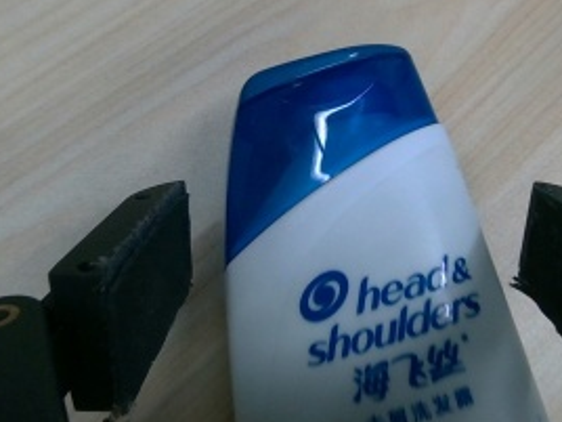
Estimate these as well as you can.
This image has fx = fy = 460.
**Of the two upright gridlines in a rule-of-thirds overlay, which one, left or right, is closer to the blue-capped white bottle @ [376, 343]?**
right

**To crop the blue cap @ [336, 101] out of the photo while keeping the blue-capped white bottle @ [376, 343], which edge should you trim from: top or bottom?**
top

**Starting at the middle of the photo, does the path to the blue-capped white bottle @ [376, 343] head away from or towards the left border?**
away from

